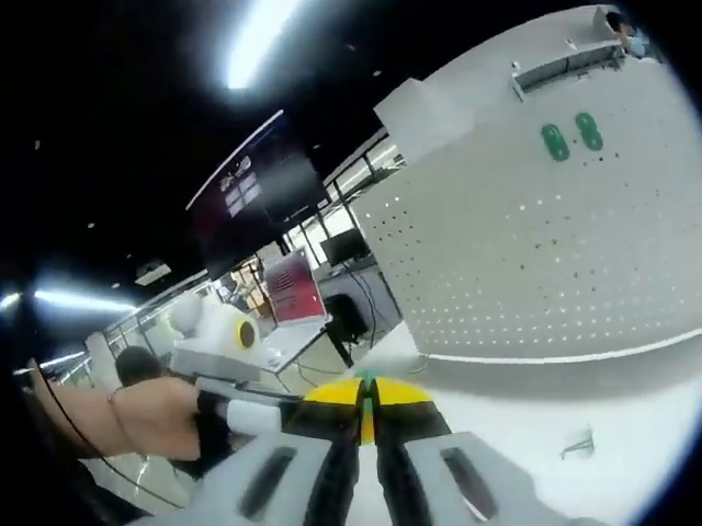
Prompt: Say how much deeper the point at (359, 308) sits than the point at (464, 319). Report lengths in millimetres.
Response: From the camera, the point at (359, 308) is more distant than the point at (464, 319) by 2210 millimetres.

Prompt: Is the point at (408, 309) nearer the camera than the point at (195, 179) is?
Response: Yes.

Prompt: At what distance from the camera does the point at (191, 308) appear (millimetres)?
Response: In camera coordinates, the point at (191, 308) has a depth of 148 millimetres.

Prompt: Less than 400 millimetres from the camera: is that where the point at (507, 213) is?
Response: Yes.

